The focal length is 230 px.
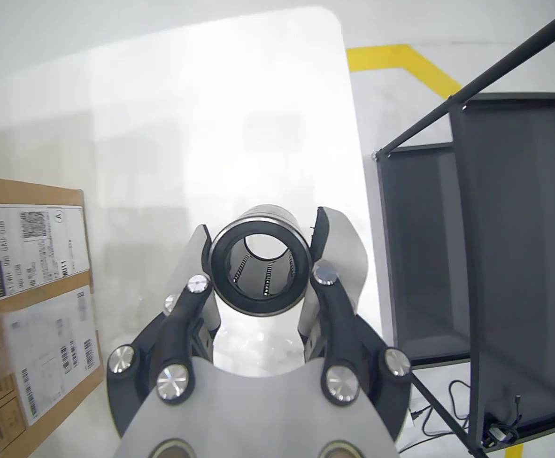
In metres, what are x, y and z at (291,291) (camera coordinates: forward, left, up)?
(0.106, -0.006, -0.029)

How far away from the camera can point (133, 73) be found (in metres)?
0.240

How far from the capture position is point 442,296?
0.801 meters

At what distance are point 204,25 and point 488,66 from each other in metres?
1.222

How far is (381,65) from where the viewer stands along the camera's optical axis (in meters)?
0.850

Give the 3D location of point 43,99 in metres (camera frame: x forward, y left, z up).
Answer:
(0.239, 0.288, 0.160)

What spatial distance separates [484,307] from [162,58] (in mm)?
709

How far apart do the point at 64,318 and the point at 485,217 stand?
2.334ft

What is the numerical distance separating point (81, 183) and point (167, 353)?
283mm

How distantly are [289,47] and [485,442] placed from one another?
0.856 m

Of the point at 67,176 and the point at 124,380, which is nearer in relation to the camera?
the point at 124,380

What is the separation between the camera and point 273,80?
244mm

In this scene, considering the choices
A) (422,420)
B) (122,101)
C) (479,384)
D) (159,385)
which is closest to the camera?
(159,385)

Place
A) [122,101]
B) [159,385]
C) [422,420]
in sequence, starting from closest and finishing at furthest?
[159,385]
[122,101]
[422,420]

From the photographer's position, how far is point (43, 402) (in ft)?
0.557

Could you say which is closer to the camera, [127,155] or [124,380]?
[124,380]

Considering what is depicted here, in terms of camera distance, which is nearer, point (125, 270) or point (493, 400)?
point (125, 270)

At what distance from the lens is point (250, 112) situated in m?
0.245

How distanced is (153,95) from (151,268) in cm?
19.9

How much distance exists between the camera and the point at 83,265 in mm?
238

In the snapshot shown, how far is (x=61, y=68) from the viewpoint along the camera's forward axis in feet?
0.782

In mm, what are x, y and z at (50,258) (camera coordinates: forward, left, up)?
(197, 220, -29)

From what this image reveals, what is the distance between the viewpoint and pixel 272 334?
0.257m
